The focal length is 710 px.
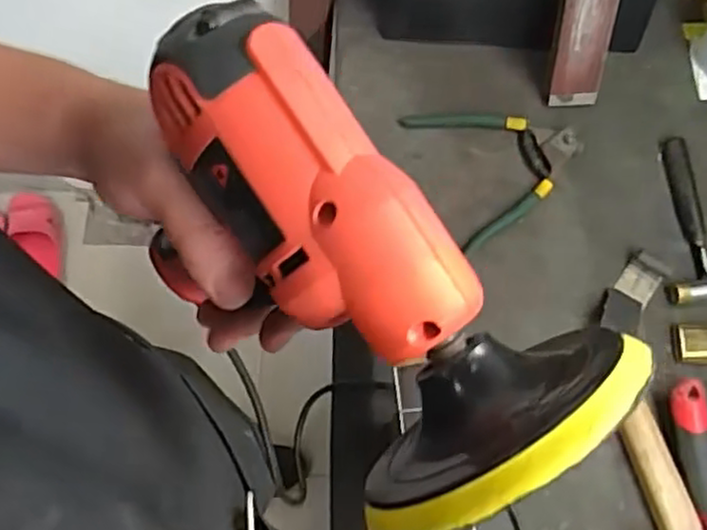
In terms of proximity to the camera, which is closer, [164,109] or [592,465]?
[164,109]

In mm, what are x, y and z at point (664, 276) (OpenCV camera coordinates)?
(311, 12, 700)

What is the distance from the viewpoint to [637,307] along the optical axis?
710mm

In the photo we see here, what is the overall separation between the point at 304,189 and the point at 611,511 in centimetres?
53.8

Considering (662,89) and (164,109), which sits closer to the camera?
(164,109)

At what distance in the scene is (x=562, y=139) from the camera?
0.741 metres

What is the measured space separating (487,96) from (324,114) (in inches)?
22.98

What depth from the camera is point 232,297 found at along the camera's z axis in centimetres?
30.8

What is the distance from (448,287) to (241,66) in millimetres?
108

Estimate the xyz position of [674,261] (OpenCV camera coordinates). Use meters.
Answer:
(0.328, -0.004, 0.716)

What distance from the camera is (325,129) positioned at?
25.6 cm

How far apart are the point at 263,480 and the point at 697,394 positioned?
0.397 meters

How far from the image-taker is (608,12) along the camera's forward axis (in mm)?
678

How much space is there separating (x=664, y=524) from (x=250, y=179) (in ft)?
1.823

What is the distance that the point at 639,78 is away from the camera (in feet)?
2.598

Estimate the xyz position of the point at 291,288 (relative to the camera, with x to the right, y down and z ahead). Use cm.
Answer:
(-2.3, 0.9, 26.6)

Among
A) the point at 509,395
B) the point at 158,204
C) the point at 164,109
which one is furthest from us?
the point at 158,204

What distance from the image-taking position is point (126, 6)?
90.3cm

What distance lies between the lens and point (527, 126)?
0.751 meters

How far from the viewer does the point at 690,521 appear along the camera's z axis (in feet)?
2.058

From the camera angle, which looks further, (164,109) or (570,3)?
(570,3)

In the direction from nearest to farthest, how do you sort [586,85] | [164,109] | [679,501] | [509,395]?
[509,395] → [164,109] → [679,501] → [586,85]

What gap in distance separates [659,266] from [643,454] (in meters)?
0.186
